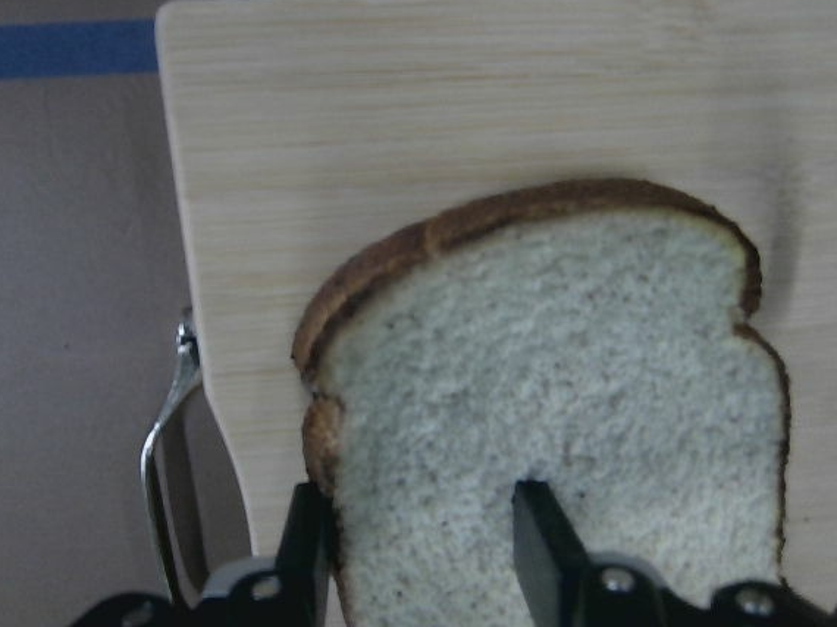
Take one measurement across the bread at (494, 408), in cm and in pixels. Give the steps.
Real size ≈ 10.2 cm
Opposite edges: (303, 432), (784, 374)
Apparent size = √((784 − 303)² + (432 − 374)²) = 484 px
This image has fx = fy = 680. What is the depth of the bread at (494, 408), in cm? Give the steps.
Depth = focal length × real size ÷ apparent size = 680 × 10.2 ÷ 484 = 14.3 cm
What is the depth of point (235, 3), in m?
0.123
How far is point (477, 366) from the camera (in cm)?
13.9
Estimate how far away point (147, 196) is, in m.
0.144
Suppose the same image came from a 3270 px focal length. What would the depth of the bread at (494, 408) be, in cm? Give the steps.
Depth = focal length × real size ÷ apparent size = 3270 × 10.2 ÷ 484 = 68.9 cm
